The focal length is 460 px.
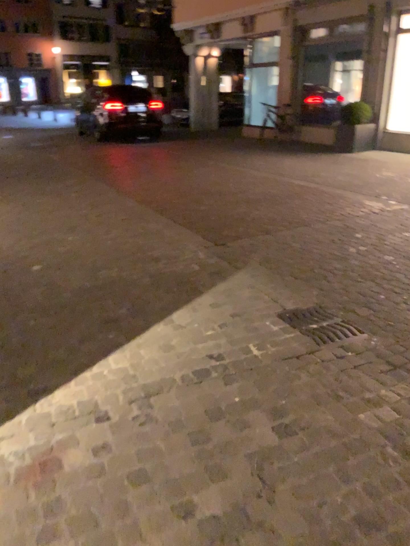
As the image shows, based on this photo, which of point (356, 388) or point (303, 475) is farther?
point (356, 388)

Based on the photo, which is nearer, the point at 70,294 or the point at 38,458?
the point at 38,458

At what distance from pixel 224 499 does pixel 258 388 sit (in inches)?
27.3

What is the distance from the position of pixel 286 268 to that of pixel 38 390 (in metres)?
2.22

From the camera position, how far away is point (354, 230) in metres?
4.61

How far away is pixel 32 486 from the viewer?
1664 mm

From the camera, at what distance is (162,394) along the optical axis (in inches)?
86.1

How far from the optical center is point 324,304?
3143 millimetres

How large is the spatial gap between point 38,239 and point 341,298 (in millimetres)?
3042

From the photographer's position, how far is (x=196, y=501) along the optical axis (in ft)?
5.25

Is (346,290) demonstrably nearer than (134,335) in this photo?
No

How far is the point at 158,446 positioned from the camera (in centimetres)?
186

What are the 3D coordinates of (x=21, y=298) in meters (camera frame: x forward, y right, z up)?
(3.26, -1.30, -0.23)

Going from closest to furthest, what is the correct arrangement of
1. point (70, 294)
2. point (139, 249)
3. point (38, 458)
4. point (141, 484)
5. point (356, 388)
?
point (141, 484) → point (38, 458) → point (356, 388) → point (70, 294) → point (139, 249)

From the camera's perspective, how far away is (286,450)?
183 centimetres

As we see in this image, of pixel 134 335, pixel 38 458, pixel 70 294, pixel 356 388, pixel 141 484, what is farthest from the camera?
pixel 70 294

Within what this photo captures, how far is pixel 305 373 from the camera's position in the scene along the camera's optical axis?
7.75ft

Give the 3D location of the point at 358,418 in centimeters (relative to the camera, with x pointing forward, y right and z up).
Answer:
(202, 68, -67)

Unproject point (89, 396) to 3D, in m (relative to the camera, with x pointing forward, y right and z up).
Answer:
(2.16, -0.54, -0.61)

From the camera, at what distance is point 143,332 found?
9.12ft

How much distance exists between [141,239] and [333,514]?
343 centimetres

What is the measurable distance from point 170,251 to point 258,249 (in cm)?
81

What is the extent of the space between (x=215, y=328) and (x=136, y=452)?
113 cm
